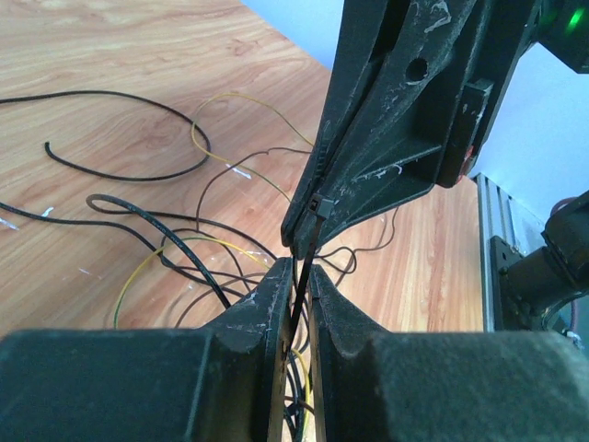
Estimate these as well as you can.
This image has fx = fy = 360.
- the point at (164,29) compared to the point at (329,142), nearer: point at (329,142)
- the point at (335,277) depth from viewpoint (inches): 12.2
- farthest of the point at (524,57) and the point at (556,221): point at (524,57)
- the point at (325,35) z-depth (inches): 25.8
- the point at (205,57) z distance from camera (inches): 17.1
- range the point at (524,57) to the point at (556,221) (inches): 13.2
